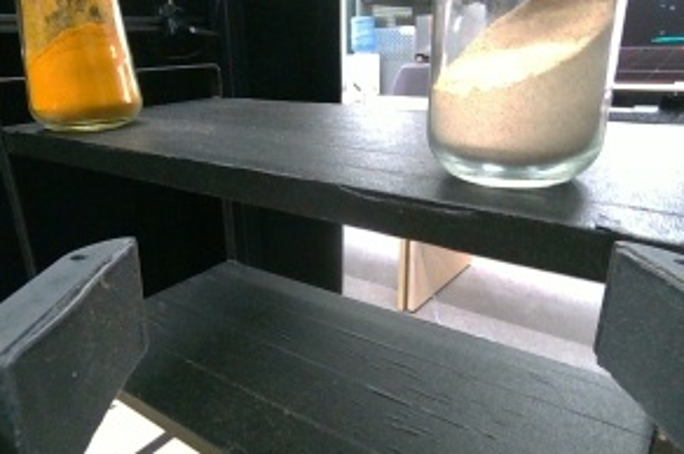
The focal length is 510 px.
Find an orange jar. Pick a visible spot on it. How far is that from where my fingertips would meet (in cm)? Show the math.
Where the fingertips would meet: pixel (360, 254), depth ≈ 11.2 cm
Orange jar: pixel (76, 40), depth ≈ 25.4 cm
Forward = object depth − fingertip depth = 25.4 − 11.2 = 14.2 cm
Right of the fingertips ≈ -13.1 cm
Down from the fingertips ≈ -9.9 cm
Straight-line distance = √(forward² + right² + down²) = √(14.2² + (-13.1)² + (-9.9)²) = 21.7 cm
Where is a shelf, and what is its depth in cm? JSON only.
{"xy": [352, 160], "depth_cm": 19.0}
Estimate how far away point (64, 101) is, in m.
0.260
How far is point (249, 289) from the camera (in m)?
0.410
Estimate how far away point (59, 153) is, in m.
0.260
